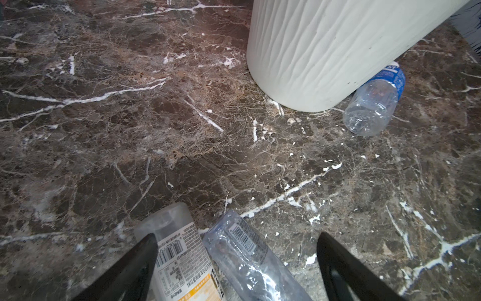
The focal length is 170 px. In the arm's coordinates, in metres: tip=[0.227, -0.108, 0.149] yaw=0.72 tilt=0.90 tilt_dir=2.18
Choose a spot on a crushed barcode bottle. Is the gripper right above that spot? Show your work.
Crushed barcode bottle: pixel (261, 279)
Where the gripper would land: (221, 235)
Gap right in the image ≈ 0.039 m
Gap up in the image ≈ -0.036 m
Image right, in the arm's axes = (cos(yaw), sin(yaw)) = (cos(0.72), sin(0.72)) = (0.752, 0.659)
Image up, in the arm's axes = (-sin(yaw), cos(yaw)) = (-0.659, 0.752)
Move = gap right · image right + gap up · image up = 0.039 · (0.752, 0.659) + (-0.036) · (-0.659, 0.752) = (0.053, -0.001) m
New position = tip + move = (0.227, -0.108) + (0.053, -0.001) = (0.280, -0.109) m
Length of the move = √(0.053² + (-0.001)²) = 0.053 m
Lined up (within 0.02 m)? 0.053 ≥ 0.02, so no
